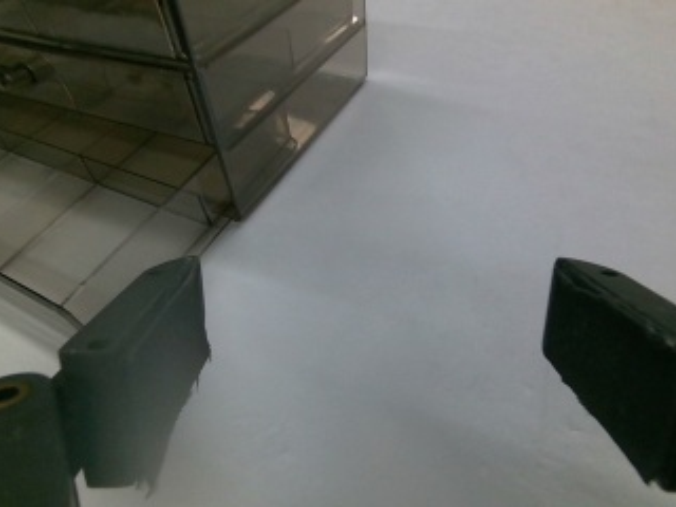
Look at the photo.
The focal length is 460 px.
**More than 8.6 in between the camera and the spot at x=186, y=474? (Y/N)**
N

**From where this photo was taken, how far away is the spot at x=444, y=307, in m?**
0.161 m

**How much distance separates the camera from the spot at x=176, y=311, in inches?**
3.4 in

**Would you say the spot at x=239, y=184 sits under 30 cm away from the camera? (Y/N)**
Y

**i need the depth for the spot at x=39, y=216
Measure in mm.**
211 mm

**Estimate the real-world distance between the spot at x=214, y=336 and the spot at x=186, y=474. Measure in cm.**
4.5 cm

